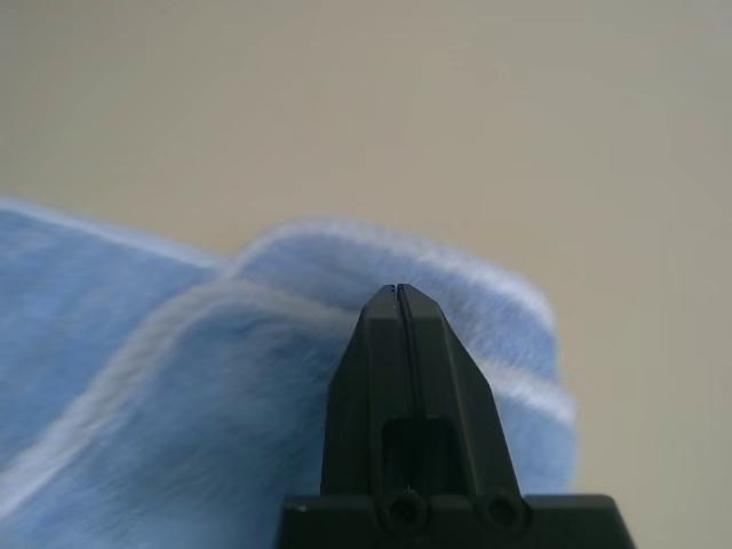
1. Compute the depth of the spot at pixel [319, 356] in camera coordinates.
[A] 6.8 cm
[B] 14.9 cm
B
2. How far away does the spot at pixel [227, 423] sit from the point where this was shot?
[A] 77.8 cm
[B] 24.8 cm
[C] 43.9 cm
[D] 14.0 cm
D
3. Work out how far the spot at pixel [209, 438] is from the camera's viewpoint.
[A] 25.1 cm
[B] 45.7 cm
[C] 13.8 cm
C
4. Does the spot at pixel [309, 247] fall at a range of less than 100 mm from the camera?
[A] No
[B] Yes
A
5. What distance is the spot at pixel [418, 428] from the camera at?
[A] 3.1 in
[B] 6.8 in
A
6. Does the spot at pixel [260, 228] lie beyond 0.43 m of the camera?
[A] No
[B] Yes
A
